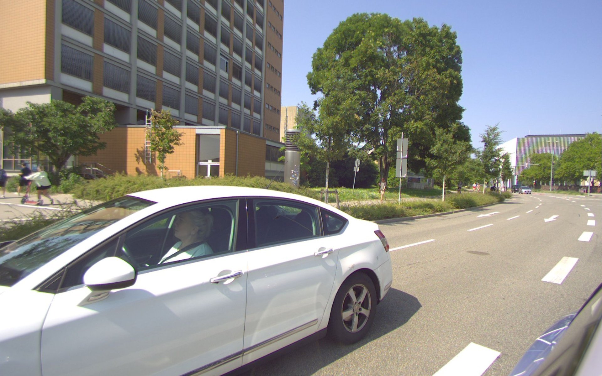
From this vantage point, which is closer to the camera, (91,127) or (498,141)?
(91,127)

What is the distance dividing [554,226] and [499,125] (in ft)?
65.1

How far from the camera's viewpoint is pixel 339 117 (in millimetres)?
10684

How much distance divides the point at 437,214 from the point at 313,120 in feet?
31.6

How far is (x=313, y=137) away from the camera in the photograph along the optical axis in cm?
1124

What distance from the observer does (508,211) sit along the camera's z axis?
18.3 metres

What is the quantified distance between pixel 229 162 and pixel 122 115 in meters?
13.4

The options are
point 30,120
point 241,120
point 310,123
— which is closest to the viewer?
point 310,123

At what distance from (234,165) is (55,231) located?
2221cm

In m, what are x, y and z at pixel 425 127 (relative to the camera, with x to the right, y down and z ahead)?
(10.71, -4.62, 26.05)

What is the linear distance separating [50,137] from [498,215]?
2833cm

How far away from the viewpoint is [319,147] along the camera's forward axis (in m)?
11.3

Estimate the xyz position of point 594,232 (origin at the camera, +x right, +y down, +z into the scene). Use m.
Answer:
(9.91, 1.55, 10.36)

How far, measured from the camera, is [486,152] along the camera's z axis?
27.8 metres

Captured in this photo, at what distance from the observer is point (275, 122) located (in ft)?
199

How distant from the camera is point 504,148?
27181mm

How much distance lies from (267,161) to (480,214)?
18.8m

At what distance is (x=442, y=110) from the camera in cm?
2897

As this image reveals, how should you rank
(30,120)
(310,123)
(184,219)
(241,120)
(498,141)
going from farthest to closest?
(241,120), (498,141), (30,120), (310,123), (184,219)

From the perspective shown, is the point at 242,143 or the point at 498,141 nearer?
the point at 242,143

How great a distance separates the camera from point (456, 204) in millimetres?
20418

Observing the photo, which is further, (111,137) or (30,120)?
(111,137)

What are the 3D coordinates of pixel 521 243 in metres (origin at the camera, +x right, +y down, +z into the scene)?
(5.98, 1.51, 8.28)
